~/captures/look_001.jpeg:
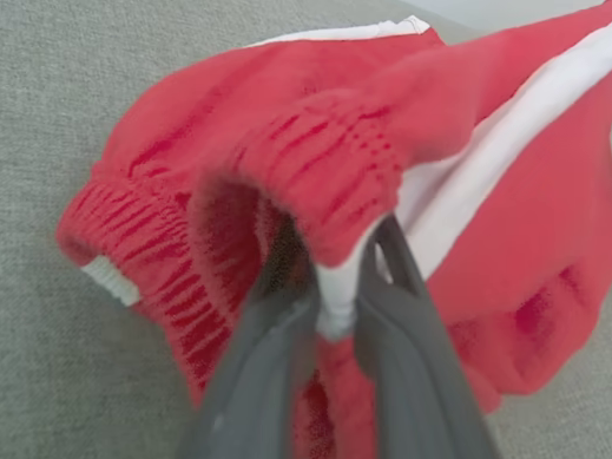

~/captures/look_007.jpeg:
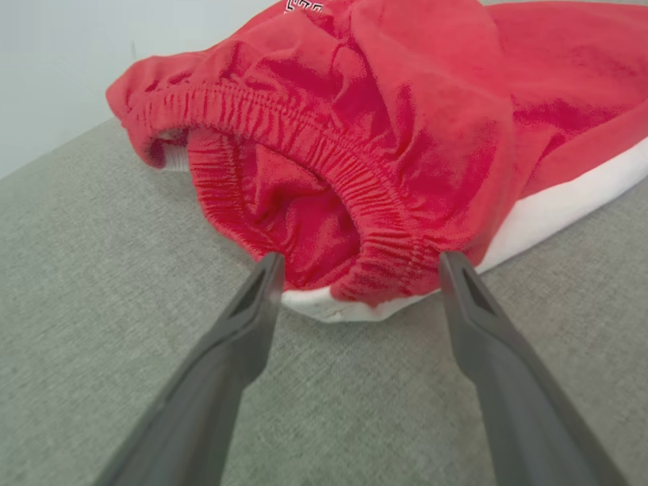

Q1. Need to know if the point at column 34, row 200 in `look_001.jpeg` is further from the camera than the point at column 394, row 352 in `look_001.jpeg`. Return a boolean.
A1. true

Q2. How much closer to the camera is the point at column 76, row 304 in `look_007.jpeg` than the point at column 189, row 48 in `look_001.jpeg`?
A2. 3.1 inches

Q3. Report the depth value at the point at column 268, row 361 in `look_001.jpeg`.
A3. 2.8 inches

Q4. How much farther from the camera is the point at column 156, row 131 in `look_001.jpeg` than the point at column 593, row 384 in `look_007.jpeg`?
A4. 1.8 inches

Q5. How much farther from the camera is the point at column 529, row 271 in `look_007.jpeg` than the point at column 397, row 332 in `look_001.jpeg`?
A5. 2.4 inches

